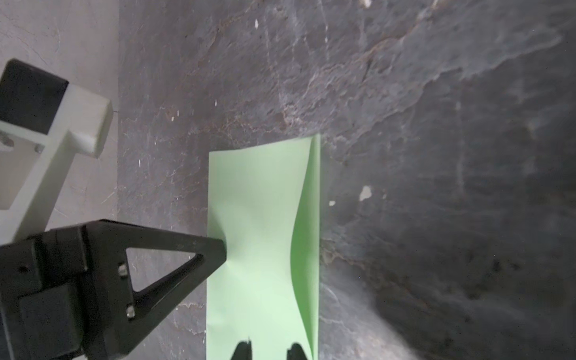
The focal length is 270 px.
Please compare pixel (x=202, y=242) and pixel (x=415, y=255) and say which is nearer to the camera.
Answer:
Pixel (x=415, y=255).
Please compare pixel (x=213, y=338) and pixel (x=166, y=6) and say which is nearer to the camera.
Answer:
Pixel (x=213, y=338).
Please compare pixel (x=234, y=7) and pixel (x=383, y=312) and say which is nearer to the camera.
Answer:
Pixel (x=383, y=312).
